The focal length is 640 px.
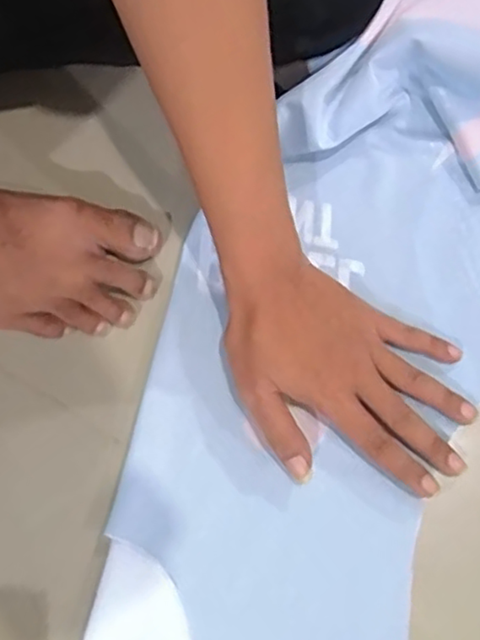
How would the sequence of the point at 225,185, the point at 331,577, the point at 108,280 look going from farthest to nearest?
the point at 108,280 → the point at 331,577 → the point at 225,185

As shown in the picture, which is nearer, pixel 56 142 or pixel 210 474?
pixel 210 474

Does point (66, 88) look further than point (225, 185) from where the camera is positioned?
Yes

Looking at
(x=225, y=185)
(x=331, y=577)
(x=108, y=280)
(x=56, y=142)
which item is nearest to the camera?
(x=225, y=185)

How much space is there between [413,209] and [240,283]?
6.50 inches

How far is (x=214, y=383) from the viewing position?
46.9cm

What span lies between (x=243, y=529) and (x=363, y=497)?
8.4 centimetres

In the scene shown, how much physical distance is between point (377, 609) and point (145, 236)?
302 mm

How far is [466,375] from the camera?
45.5 centimetres

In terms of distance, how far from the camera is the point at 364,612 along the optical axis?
0.417m

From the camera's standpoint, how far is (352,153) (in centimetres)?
50.0

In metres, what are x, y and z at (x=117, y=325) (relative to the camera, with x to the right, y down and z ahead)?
(-0.086, 0.003, 0.483)

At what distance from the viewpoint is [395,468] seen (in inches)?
16.92

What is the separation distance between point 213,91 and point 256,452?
243 mm

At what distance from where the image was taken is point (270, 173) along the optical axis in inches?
15.43

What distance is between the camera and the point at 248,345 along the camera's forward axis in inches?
16.94

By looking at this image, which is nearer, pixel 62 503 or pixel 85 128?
pixel 62 503

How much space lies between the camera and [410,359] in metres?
0.452

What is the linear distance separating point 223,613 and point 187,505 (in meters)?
0.073

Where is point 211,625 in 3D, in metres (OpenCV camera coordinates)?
(-0.016, 0.199, 0.434)

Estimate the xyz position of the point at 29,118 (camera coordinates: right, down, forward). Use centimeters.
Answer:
(-16.5, -16.2, 53.4)

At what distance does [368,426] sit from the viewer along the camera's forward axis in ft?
1.435

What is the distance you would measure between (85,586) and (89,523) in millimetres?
40
